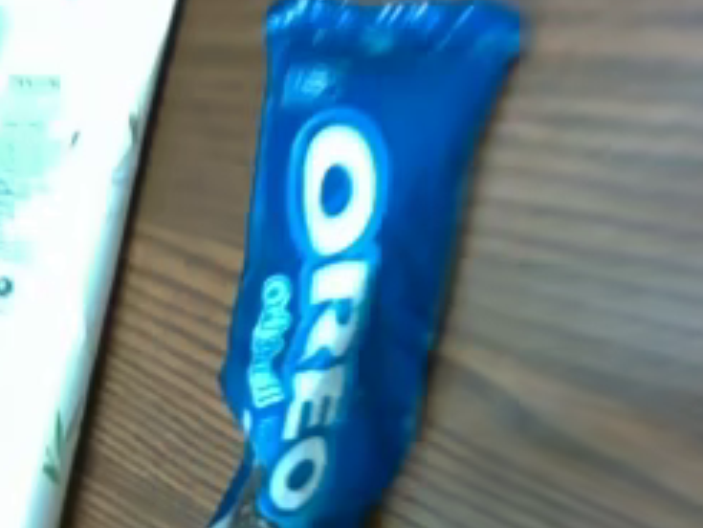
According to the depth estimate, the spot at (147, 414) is 27.0 cm from the camera.
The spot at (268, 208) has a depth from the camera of 22.5 cm.
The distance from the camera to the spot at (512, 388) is 23.3 cm.
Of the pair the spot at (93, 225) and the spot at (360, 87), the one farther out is the spot at (93, 225).
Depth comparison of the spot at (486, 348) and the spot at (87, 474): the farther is the spot at (87, 474).
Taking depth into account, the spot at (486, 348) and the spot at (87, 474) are 12.8 cm apart.
